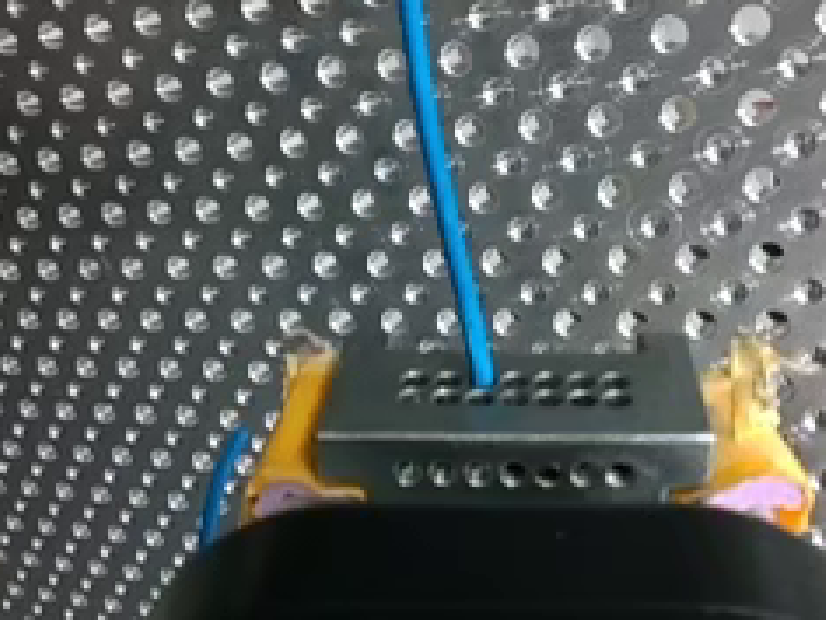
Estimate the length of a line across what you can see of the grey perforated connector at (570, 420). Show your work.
Actual size ≈ 4.4 cm
Edge pixels: (316, 420), (708, 420)
Size in pixels = 708 − 316 = 392 px
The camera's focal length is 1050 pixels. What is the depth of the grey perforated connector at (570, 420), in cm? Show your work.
Depth = focal length × actual size ÷ size in pixels = 1050 × 4.4 ÷ 392 = 11.8 cm
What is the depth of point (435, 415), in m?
0.12
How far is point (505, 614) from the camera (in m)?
0.08
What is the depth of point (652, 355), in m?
0.12
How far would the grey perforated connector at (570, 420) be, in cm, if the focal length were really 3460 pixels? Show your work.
Depth = focal length × actual size ÷ size in pixels = 3460 × 4.4 ÷ 392 = 38.8 cm
